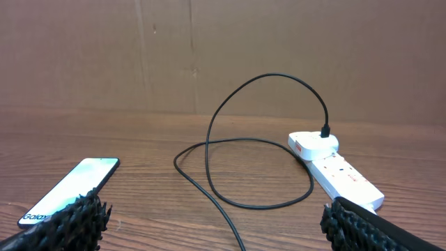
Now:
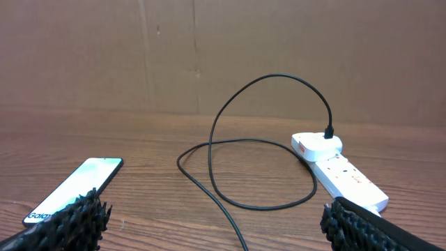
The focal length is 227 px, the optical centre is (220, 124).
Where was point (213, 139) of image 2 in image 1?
[210, 139]
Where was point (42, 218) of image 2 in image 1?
[39, 219]
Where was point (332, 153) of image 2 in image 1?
[329, 151]
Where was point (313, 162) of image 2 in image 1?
[310, 161]
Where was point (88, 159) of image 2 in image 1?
[84, 159]
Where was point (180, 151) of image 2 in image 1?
[177, 151]
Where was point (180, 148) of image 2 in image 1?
[177, 148]
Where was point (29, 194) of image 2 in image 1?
[24, 195]
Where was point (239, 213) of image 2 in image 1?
[236, 212]
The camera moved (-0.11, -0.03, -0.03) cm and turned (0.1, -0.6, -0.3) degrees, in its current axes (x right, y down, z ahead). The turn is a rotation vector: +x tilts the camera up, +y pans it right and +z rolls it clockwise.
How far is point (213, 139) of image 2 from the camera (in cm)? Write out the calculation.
Match in image 1: (210, 139)
Lens distortion: small
Without the rotation = (210, 139) rotated by (-0.1, 0.6, 0.3) degrees = (212, 139)
Parallax in x = 212 - 213 = -1 px, too small to triangulate
Depth ≈ 51.8 cm
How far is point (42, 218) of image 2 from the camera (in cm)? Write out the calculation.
Match in image 1: (39, 219)
Lens distortion: small
Without the rotation = (39, 219) rotated by (-0.1, 0.6, 0.3) degrees = (42, 218)
Parallax in x = 42 - 42 = 0 px, too small to triangulate
Depth ≈ 31.2 cm
